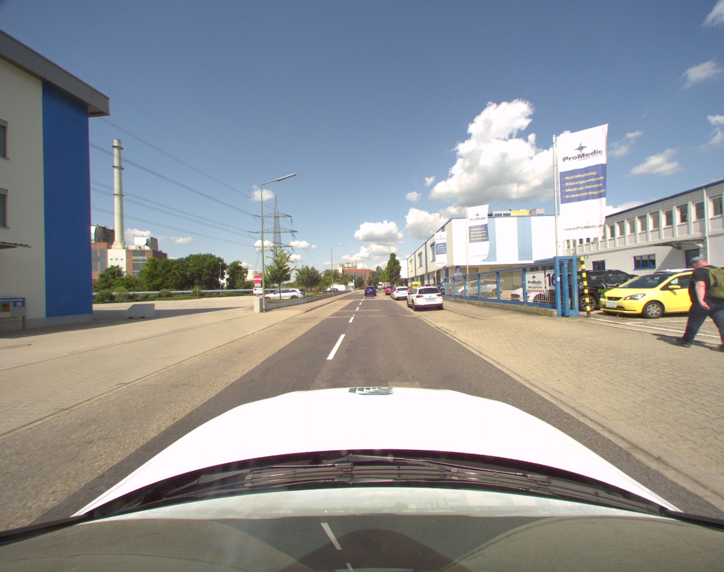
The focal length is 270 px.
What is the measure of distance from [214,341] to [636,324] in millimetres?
12475

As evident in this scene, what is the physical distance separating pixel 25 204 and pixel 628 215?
43.6m

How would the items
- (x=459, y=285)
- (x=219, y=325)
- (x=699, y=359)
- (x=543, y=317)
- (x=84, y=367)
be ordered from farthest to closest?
(x=459, y=285) > (x=219, y=325) > (x=543, y=317) > (x=84, y=367) > (x=699, y=359)

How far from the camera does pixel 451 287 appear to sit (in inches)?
900

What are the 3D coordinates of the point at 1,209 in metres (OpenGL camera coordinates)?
(-16.08, 3.26, -11.93)

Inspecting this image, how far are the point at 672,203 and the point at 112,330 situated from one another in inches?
1520

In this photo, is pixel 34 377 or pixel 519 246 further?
pixel 519 246

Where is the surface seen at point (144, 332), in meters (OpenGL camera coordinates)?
(-8.53, -1.83, -10.40)

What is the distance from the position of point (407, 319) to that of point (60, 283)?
1757 centimetres

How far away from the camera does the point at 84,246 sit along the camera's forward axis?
587 inches

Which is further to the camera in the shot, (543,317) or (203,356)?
(543,317)

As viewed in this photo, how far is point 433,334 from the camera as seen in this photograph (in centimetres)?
852

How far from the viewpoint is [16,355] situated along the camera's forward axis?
7.15 metres

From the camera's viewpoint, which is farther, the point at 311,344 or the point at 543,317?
the point at 543,317

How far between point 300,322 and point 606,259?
33482 millimetres

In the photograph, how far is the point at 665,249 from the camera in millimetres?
23136

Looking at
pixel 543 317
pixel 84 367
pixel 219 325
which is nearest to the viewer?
pixel 84 367

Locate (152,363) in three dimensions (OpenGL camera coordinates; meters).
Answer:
(-4.86, -1.77, -6.15)

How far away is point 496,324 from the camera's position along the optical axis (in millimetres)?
9331

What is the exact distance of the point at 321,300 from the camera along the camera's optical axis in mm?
31427

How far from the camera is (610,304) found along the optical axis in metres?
9.46

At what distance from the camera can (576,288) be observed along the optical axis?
9.62 metres

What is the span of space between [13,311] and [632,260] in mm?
43583
